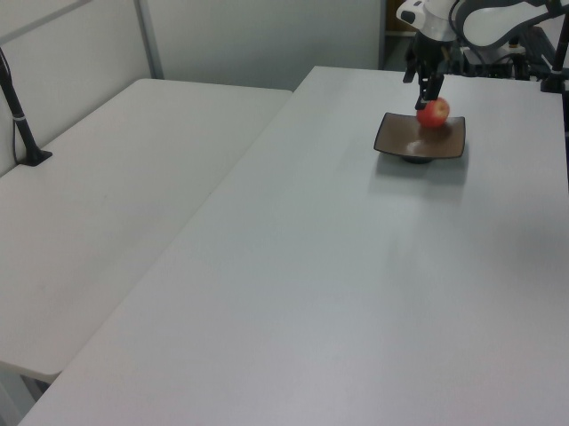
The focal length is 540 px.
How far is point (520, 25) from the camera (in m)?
0.91
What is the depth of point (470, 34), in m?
0.94
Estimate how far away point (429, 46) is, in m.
1.10
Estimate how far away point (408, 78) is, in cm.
125.3
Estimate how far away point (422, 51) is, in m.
1.11
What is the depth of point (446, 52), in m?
1.11
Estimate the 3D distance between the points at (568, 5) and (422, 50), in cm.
30.0
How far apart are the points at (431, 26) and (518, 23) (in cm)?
19.2
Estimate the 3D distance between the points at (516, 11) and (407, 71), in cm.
35.9
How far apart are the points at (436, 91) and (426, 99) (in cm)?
2.7
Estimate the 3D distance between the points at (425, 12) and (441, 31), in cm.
4.8
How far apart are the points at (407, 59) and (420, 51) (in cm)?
12.0
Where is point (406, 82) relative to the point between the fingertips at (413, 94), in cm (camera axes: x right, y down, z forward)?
-1.1, -3.4, 2.4
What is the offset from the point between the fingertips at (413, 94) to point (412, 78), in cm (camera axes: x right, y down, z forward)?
0.0, -4.1, 1.8
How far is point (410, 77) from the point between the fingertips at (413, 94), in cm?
4.5
